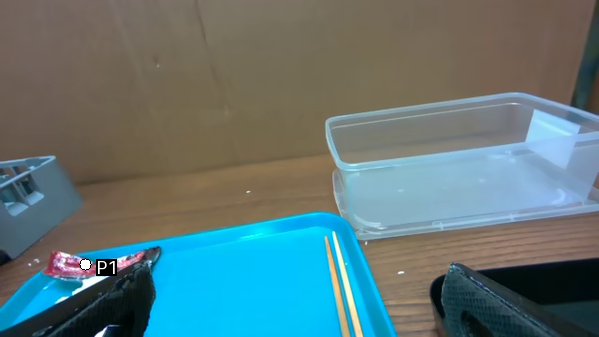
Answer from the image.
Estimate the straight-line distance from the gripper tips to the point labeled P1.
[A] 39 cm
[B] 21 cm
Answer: [A] 39 cm
